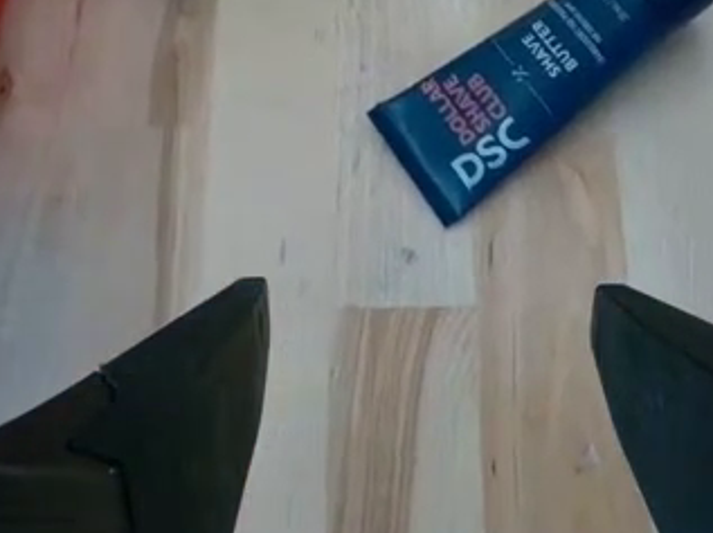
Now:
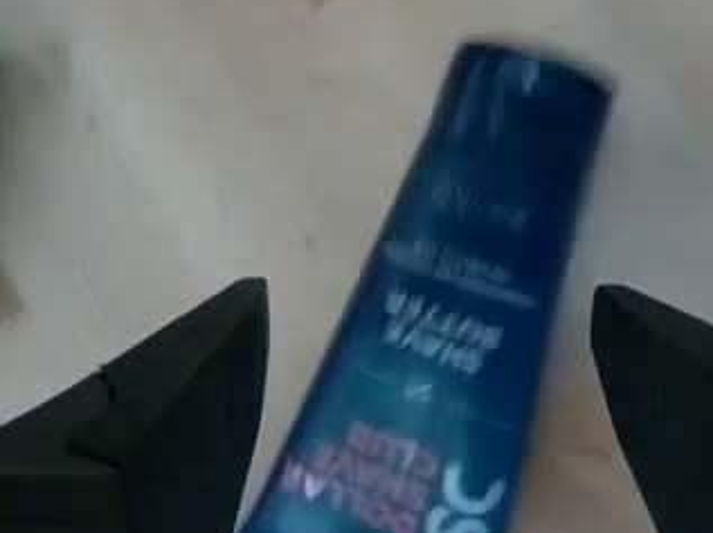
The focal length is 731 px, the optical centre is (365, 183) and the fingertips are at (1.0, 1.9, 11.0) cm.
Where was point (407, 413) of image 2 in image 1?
[506, 82]
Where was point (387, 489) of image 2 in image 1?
[471, 115]
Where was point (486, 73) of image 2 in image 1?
out of view
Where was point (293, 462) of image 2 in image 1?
[434, 79]
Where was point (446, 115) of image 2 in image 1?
out of view
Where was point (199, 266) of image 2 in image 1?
out of view
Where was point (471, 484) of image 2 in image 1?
[513, 131]
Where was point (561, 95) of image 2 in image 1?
out of view
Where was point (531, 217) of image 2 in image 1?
[630, 20]
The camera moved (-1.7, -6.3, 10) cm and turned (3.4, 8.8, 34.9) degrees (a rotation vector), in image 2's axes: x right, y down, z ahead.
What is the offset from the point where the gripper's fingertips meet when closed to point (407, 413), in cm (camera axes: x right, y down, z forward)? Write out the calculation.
Match in image 1: (506, 82)
Lens distortion: small
Corrected for the turn = (506, 82) rotated by (-3.4, -8.8, -34.9) degrees = (330, 96)
Disparity in y = 96 - 413 = -317 px
Pixels from centre = 96 - 183 = -87 px
Depth = (focal length * move down - pixels from centre * move ahead) / disparity = (731 * (-6.3) - (-87) * 10) / (-317) = (-4605.3 - (-870)) / (-317) = -3735.3 / (-317) = 11.8 cm
Right of the camera = (x - centre x) * depth / focal length = (407 - 365) * 11.8 / 731 = 0.7 cm
Down from the camera = (y - centre y) * depth / focal length = (413 - 183) * 11.8 / 731 = 3.7 cm
From the fingertips = (right, down, depth) - fingertips = (0.7, 3.7, 11.8) - (1.0, 1.9, 11.0) = (-0.3, 1.8, 0.8) cm
Between the fingers? no
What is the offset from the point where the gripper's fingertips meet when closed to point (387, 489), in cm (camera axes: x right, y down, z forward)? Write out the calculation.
Match in image 1: (471, 115)
Lens distortion: small
Corrected for the turn = (471, 115) rotated by (-3.4, -8.8, -34.9) degrees = (320, 142)
Disparity in y = 142 - 489 = -347 px
Pixels from centre = 142 - 183 = -41 px
Depth = (focal length * move down - pixels from centre * move ahead) / disparity = (731 * (-6.3) - (-41) * 10) / (-347) = (-4605.3 - (-410)) / (-347) = -4195.3 / (-347) = 12.1 cm
Right of the camera = (x - centre x) * depth / focal length = (387 - 365) * 12.1 / 731 = 0.4 cm
Down from the camera = (y - centre y) * depth / focal length = (489 - 183) * 12.1 / 731 = 5.1 cm
From the fingertips = (right, down, depth) - fingertips = (0.4, 5.1, 12.1) - (1.0, 1.9, 11.0) = (-0.6, 3.2, 1.1) cm
Between the fingers? no
